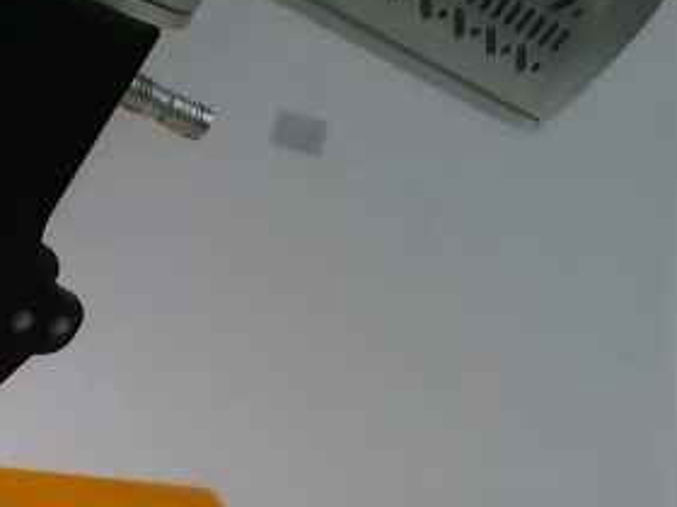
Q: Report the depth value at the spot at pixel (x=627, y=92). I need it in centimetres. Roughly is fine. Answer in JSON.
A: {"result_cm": 80}
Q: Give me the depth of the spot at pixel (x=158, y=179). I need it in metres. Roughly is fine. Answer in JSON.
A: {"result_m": 0.84}
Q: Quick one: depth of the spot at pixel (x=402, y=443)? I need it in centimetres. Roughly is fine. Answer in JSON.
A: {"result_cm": 82}
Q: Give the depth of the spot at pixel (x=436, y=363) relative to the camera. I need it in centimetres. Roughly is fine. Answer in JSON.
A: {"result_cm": 82}
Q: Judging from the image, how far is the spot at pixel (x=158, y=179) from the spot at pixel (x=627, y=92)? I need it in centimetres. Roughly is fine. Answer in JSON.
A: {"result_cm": 26}
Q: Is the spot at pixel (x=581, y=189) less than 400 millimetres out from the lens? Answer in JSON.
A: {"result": false}
